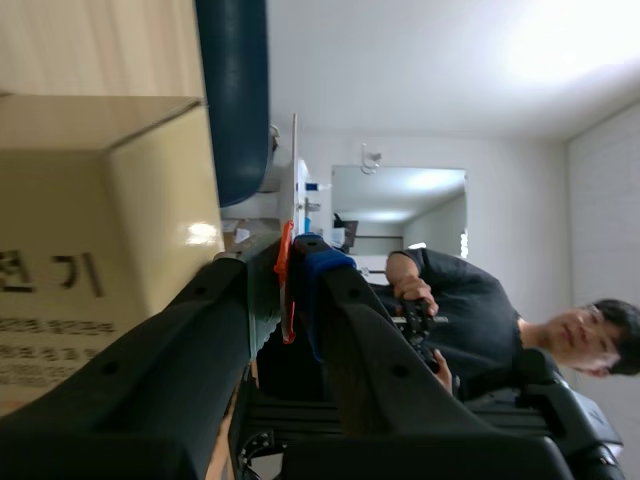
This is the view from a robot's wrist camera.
Say whether pixel (516, 48) is located less than 4 m from the camera that shot this. Reply YES or NO.
Answer: YES
Quick one: depth of pixel (515, 249)? Use a full sentence.
Answer: The camera is separated from pixel (515, 249) by 2.66 m.
What is the distance between the camera and pixel (610, 134)? Use a full sentence.
Answer: Pixel (610, 134) lies at roughly 2.29 m from the camera.
Measure how far pixel (483, 148) and pixel (515, 249) are from each other. Use a full sentence.
Answer: In the real scene, pixel (483, 148) and pixel (515, 249) are separated by 0.73 m, point to point.
